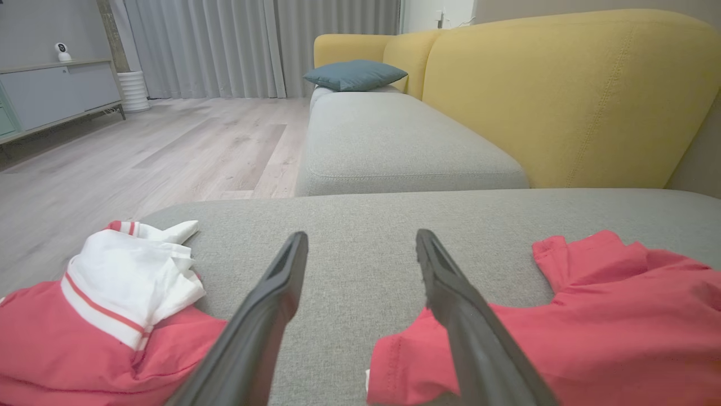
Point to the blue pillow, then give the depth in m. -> [354, 75], 1.6 m
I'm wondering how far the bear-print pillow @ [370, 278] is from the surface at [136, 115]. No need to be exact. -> no bear-print pillow in view
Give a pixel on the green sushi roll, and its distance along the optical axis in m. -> no green sushi roll in this image
